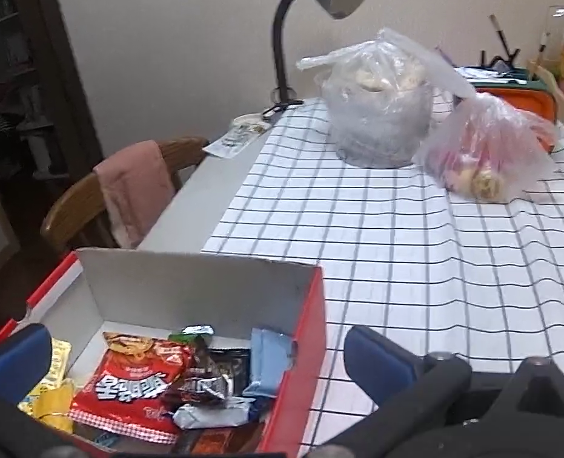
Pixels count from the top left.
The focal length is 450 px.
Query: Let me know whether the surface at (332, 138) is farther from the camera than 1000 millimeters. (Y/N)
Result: N
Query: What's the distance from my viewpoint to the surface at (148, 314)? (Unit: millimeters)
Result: 497 millimeters
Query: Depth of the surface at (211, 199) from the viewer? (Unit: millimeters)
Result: 766 millimeters
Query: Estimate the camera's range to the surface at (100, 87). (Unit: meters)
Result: 1.223 meters
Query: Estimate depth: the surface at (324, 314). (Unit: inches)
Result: 16.5 inches
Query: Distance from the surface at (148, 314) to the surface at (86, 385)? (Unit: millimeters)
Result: 149 millimeters
